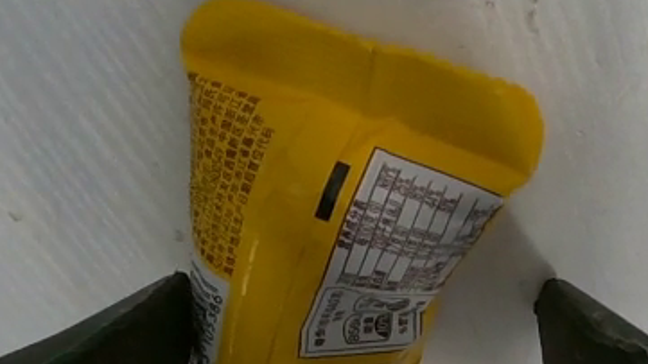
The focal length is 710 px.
left/right distance from the fingertips to the yellow candy packet near (324, 296)
Left 0.6 centimetres

